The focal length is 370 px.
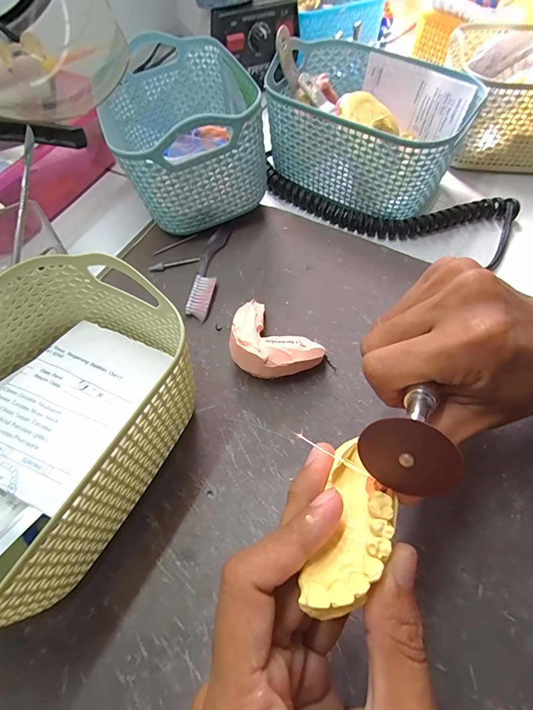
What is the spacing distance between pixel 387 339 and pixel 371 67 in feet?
1.030

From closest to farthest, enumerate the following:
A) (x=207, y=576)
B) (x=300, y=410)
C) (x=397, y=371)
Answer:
(x=397, y=371), (x=207, y=576), (x=300, y=410)

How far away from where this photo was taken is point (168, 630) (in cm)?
19.1

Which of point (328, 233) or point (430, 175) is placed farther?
point (328, 233)

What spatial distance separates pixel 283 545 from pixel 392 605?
0.133 feet

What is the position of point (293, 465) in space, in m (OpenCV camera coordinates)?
(0.017, 0.069, 0.232)

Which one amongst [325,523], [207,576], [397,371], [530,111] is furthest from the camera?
[530,111]

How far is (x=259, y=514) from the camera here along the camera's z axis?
0.717 ft

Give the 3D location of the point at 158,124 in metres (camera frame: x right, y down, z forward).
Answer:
(-0.110, -0.235, 0.381)

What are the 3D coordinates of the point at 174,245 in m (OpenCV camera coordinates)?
(-0.081, -0.095, 0.326)

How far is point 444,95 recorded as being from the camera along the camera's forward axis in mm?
321

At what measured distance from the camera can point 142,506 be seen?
22.0cm

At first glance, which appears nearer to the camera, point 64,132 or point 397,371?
point 397,371

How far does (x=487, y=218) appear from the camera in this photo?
1.124 ft

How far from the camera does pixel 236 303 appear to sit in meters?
0.296

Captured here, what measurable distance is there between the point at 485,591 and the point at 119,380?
23.4 centimetres

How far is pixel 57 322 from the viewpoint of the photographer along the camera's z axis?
0.242m

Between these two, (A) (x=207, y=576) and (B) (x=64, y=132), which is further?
(B) (x=64, y=132)

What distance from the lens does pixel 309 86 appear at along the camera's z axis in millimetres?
325

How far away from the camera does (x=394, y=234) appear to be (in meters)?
0.332

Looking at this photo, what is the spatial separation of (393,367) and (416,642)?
0.096 meters

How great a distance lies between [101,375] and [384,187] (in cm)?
25.8

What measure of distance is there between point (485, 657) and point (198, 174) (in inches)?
13.23
